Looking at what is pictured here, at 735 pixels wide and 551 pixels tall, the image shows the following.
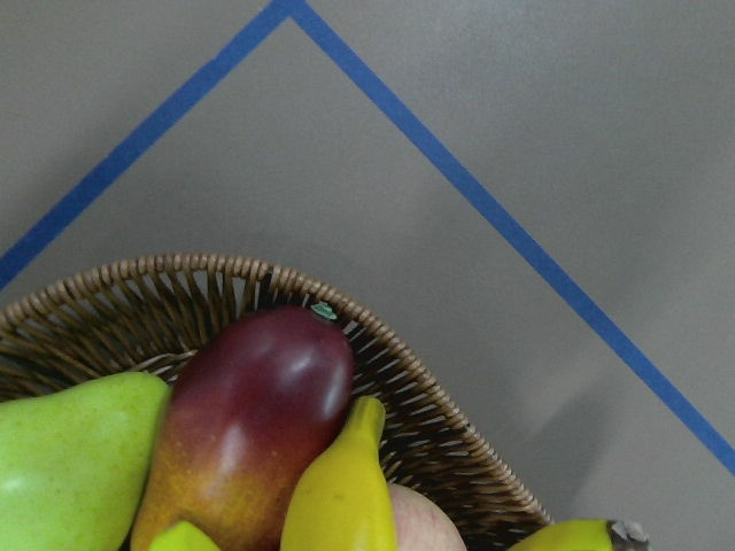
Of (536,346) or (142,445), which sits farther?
(536,346)

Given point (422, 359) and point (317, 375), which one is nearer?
point (317, 375)

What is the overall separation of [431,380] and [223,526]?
0.09 metres

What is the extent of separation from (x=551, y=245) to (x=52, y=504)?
0.768 ft

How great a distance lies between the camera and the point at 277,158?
0.805 ft

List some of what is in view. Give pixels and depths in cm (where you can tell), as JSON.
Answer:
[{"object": "green pear", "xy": [69, 460], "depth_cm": 17.4}, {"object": "banana", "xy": [339, 494], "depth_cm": 15.9}, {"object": "dark red fruit", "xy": [253, 424], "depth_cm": 18.1}, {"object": "basket", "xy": [207, 281]}]

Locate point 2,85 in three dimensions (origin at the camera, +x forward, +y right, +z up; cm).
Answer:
(22.7, -15.7, 8.1)

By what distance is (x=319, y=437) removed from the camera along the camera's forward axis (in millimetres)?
188

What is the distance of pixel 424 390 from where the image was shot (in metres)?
0.22

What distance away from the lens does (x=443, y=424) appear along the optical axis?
0.22 m

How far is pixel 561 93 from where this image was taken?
26.4 centimetres

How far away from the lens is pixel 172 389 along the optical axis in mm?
196

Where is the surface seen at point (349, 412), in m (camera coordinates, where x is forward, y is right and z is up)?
(0.201, -0.007, -0.053)

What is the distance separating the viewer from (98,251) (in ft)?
0.77

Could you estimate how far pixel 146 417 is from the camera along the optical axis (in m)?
0.20

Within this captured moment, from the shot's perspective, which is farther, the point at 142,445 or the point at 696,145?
the point at 696,145

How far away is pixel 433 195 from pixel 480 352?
0.08m

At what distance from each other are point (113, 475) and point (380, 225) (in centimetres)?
15.0
